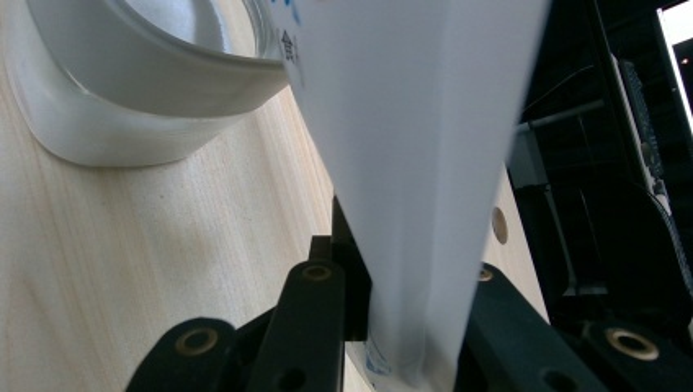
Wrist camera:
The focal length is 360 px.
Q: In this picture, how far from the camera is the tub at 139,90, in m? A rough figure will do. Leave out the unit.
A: 0.09
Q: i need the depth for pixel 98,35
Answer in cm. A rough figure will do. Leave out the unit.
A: 8
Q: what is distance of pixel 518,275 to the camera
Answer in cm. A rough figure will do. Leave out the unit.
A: 47
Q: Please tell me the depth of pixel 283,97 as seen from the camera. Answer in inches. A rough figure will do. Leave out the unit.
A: 9
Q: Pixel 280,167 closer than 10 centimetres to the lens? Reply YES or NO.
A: NO.
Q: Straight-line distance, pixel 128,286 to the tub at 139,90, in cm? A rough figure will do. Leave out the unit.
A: 10
